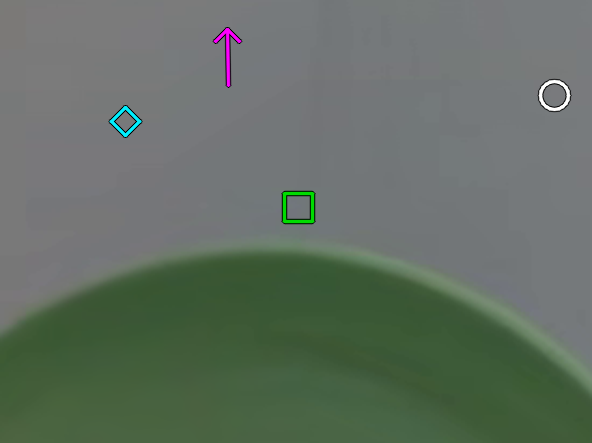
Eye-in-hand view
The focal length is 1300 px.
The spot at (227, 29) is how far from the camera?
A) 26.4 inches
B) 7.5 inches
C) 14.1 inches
A
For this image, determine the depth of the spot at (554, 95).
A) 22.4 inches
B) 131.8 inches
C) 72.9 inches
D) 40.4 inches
A
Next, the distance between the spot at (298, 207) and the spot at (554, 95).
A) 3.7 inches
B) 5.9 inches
B
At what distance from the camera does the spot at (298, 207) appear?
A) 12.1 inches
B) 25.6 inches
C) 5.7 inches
B
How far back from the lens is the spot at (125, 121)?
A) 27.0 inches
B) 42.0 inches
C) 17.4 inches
A
